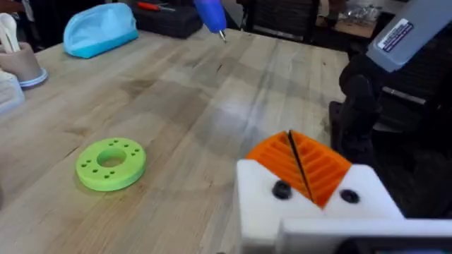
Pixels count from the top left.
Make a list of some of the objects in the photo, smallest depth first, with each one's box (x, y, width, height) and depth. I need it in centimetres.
1. green plastic ring: [76, 138, 70, 53], 36.1 cm
2. brown cup: [0, 42, 42, 40], 47.6 cm
3. blue pouch: [64, 3, 74, 56], 63.5 cm
4. black case: [133, 3, 70, 35], 76.2 cm
5. black mesh chair: [30, 0, 75, 48], 189.9 cm

